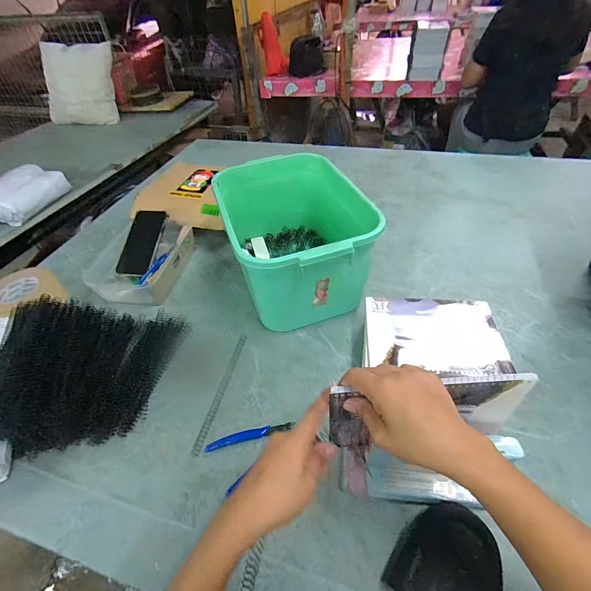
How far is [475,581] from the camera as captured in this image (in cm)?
32.8

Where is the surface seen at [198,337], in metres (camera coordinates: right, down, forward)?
(-0.179, 0.077, 0.589)

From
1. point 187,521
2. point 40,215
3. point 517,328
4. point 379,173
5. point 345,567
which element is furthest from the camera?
point 40,215

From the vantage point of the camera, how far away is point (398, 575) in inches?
13.83

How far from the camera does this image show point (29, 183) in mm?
1232

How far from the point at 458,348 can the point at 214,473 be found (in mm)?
381

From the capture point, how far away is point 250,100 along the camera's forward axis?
2.24m

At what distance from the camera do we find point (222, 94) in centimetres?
246.9

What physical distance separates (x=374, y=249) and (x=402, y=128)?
1.88 meters

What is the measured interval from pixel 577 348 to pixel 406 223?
452 millimetres

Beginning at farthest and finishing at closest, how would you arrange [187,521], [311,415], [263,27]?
1. [263,27]
2. [187,521]
3. [311,415]

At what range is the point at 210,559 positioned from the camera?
24.4cm

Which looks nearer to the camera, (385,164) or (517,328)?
(517,328)

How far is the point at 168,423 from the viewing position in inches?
18.94

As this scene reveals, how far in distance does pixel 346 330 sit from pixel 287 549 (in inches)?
13.06

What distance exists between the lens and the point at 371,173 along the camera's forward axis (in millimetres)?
1027

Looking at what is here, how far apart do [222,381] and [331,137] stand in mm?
2026

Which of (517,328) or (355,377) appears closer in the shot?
(355,377)

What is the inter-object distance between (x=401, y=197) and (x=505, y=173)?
395mm

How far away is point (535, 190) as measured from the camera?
95.0cm

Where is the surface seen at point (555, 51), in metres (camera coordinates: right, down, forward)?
(1.120, -1.048, 1.374)

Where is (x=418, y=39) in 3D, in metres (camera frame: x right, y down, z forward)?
(0.681, -1.421, 1.773)

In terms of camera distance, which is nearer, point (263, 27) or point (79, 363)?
point (79, 363)
